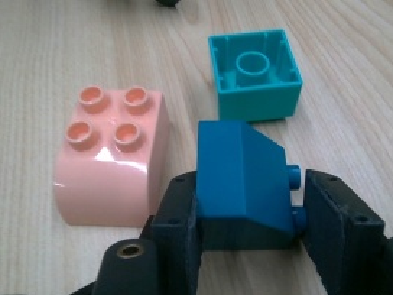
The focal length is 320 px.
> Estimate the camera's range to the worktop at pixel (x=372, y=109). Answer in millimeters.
138 millimeters
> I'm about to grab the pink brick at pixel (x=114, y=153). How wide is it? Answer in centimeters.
3.4 centimeters
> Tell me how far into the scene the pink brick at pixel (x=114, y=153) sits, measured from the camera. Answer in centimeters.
10.3 centimeters
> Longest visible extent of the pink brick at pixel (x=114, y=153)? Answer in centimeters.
4.9 centimeters
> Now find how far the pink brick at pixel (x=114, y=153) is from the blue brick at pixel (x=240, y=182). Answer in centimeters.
4.7 centimeters
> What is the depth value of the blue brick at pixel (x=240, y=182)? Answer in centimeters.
8.0 centimeters
